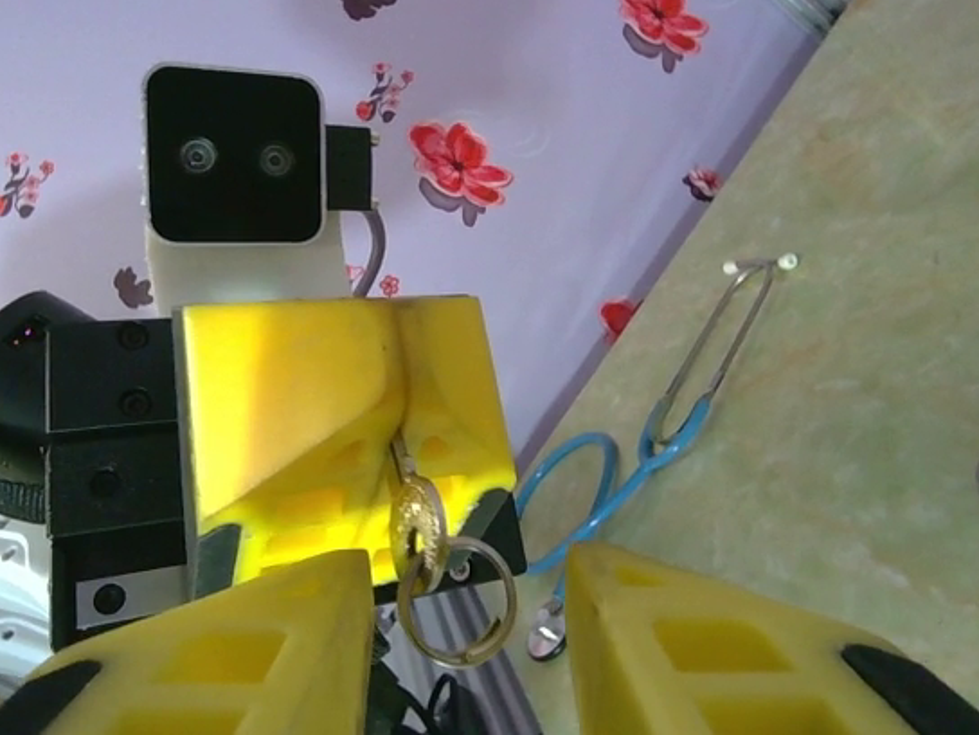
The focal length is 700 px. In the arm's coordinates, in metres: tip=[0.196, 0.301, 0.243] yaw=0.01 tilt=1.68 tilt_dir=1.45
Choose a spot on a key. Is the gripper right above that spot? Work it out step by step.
Key: at (411, 516)
Spot straight below the gripper: (468, 578)
Offset right in the picture ≈ -0.002 m
Offset up in the picture ≈ 0.010 m
Picture right, in the arm's axes = (cos(yaw), sin(yaw)) = (cos(0.01), sin(0.01)) = (1.000, 0.010)
Picture up, in the arm's axes = (-sin(yaw), cos(yaw)) = (-0.010, 1.000)
Move = offset right * picture right + offset up * picture up = -0.002 * (1.000, 0.010) + 0.010 * (-0.010, 1.000) = (-0.002, 0.010) m
Goal = tip + move = (0.196, 0.301) + (-0.002, 0.010) = (0.194, 0.311) m
Length of the move = sqrt((-0.002)^2 + 0.010^2) = 0.010 m
Lined up (within 0.02 m)? 0.010 < 0.02, so yes
